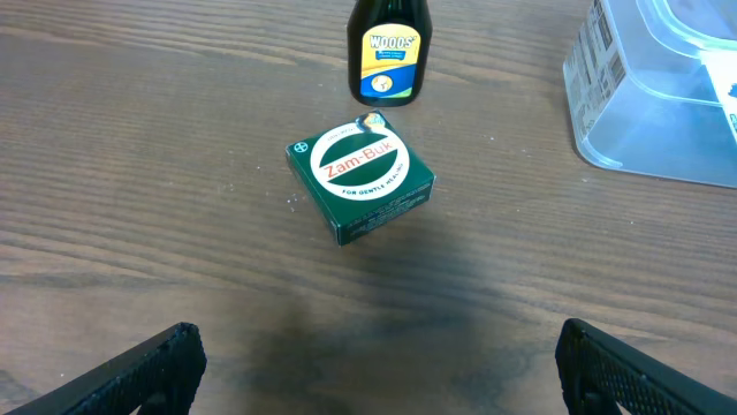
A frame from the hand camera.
The Euclidean distance from the surface at (13, 249) to the surface at (228, 326) measures 134 millimeters.
The depth of the surface at (160, 302) is 194 millimeters.
Checking the surface at (468, 111) against the surface at (228, 326), the one with less depth is the surface at (228, 326).
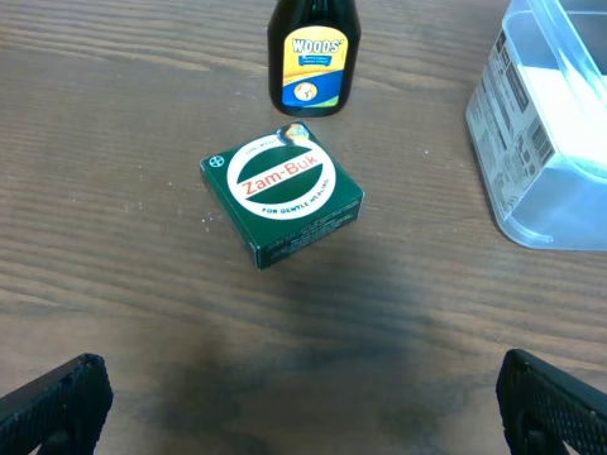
The Euclidean distance from the surface at (77, 173) to the surface at (194, 176) measures 69 millimeters.
The depth of the surface at (229, 139) is 259 millimeters.
Checking the surface at (194, 176) against the surface at (371, 32), the one with less depth is the surface at (194, 176).
